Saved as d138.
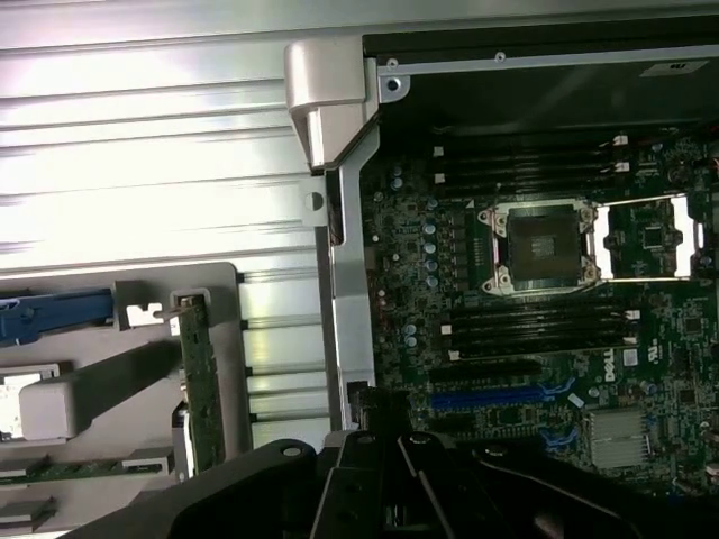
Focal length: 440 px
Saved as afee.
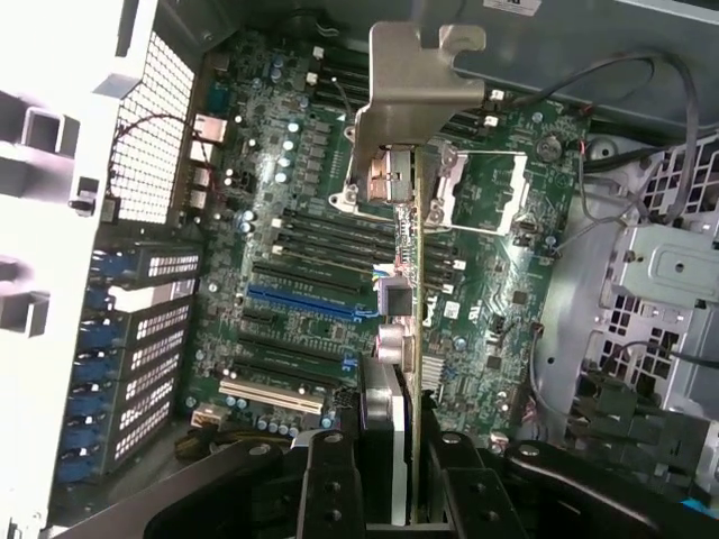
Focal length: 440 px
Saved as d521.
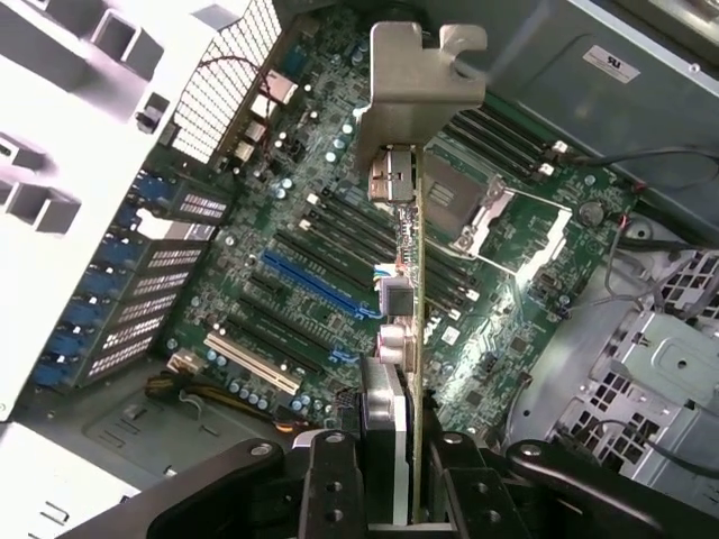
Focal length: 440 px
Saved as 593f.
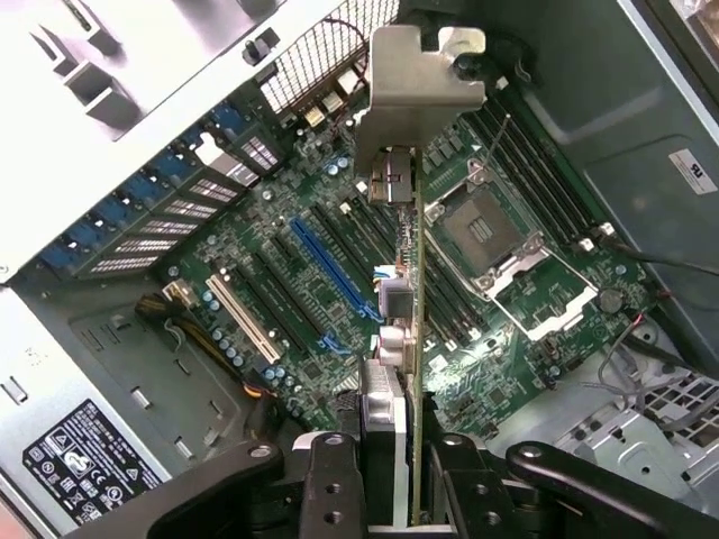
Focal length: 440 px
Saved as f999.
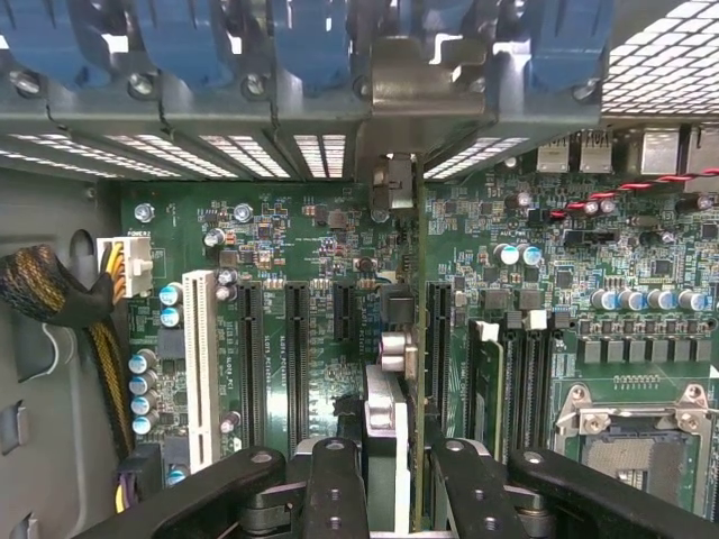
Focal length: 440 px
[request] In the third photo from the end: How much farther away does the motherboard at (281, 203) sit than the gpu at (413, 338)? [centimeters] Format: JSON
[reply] {"answer_cm": 22.5}
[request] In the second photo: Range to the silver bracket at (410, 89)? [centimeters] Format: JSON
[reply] {"answer_cm": 9.4}
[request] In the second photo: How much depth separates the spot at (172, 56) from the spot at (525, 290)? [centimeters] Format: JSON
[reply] {"answer_cm": 8.6}
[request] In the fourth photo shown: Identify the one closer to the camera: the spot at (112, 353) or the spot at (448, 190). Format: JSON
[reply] {"answer": "spot at (112, 353)"}
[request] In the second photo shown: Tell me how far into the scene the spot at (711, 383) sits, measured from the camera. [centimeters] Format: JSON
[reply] {"answer_cm": 29.2}
